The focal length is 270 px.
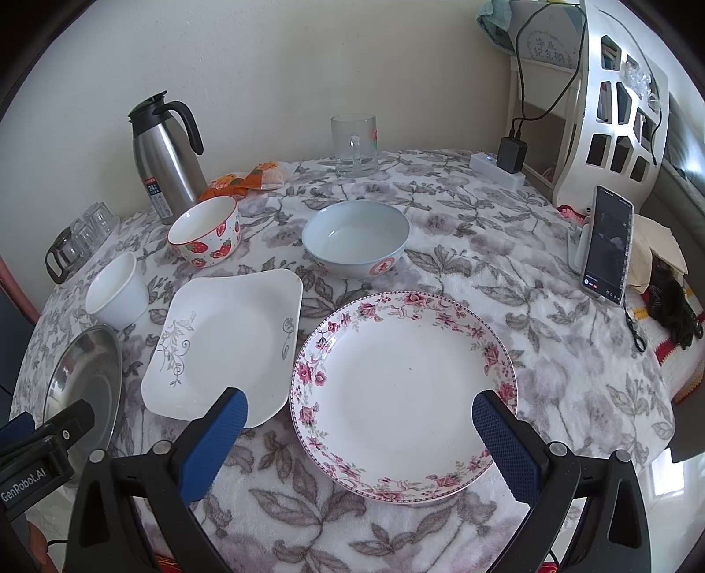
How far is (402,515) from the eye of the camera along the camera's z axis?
0.157m

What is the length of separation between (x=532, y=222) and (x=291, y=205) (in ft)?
1.278

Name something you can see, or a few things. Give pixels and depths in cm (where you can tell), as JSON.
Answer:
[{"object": "round rose-rimmed plate", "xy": [403, 383], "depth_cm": 22.1}, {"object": "pale blue bowl", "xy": [356, 238], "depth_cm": 30.5}, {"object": "power strip", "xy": [498, 169], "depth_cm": 41.4}, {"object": "white shelf", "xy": [617, 101]}, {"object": "stand", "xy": [581, 245], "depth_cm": 25.9}]

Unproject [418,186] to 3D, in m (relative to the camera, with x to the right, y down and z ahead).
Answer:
(0.102, -0.207, 0.408)

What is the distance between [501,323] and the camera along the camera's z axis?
24.9 centimetres

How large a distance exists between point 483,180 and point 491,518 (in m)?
0.524

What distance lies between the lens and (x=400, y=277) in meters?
0.296

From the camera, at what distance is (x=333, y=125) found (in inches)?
15.53

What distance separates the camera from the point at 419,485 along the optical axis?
0.527ft

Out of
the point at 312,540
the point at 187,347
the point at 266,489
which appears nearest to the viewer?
the point at 312,540

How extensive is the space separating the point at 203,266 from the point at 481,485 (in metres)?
0.406

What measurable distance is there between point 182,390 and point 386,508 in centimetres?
21.5

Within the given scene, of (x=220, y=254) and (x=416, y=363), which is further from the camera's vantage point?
(x=220, y=254)

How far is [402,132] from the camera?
537 mm

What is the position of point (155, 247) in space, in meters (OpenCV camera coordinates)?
(-0.371, -0.117, 0.388)

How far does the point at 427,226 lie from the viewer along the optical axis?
13.62 inches

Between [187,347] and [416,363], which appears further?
[187,347]

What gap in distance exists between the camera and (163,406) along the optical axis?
196 mm
